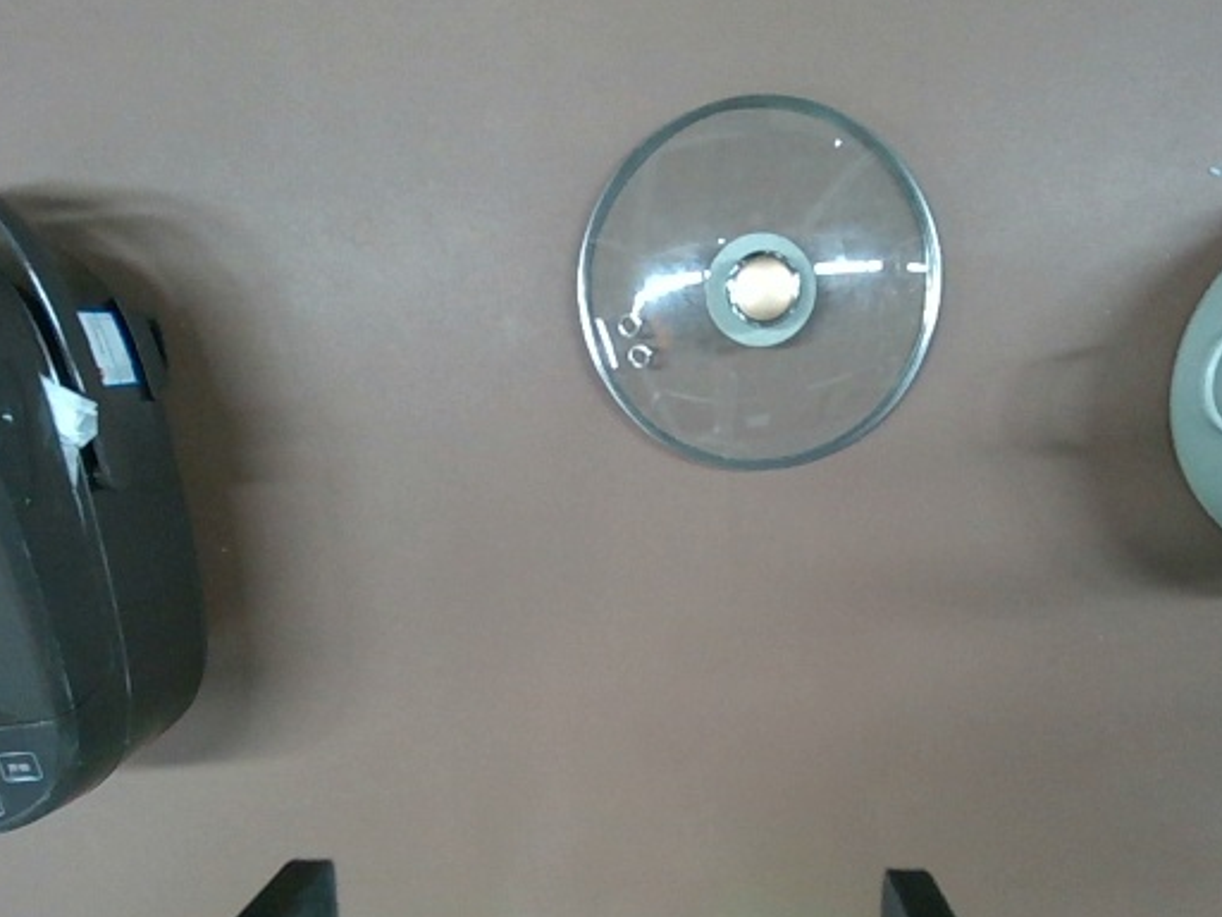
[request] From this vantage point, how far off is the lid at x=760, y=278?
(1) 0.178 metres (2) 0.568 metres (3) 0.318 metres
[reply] 2
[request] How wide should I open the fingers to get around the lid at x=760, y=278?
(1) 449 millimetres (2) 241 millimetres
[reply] 2
